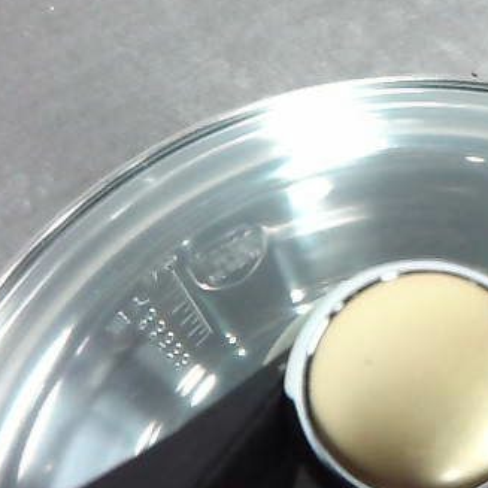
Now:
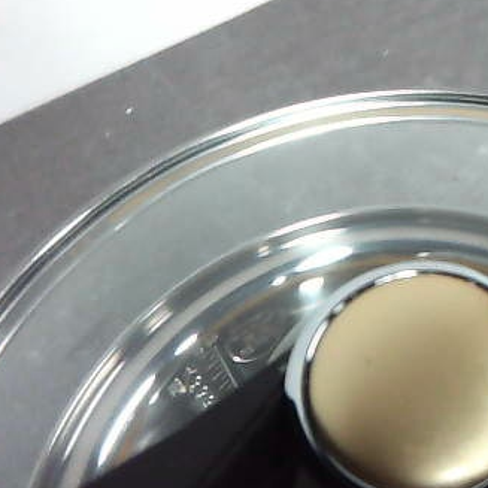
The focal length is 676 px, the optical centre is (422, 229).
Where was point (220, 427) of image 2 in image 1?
on the gripper
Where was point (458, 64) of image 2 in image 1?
out of view
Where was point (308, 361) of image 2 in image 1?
moved
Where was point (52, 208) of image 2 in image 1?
out of view
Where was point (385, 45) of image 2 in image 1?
out of view
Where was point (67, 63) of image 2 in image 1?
out of view
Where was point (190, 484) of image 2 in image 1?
on the gripper
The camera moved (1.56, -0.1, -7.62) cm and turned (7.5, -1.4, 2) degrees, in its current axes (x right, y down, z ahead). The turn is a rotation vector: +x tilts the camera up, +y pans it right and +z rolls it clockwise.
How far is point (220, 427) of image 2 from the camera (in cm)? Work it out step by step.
Match in image 1: it moves with the camera, so can't triangulate
Depth by eye ≈ 9.6 cm
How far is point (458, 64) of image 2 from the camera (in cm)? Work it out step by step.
Match in image 1: out of view, so can't triangulate
Depth by eye ≈ 59.2 cm
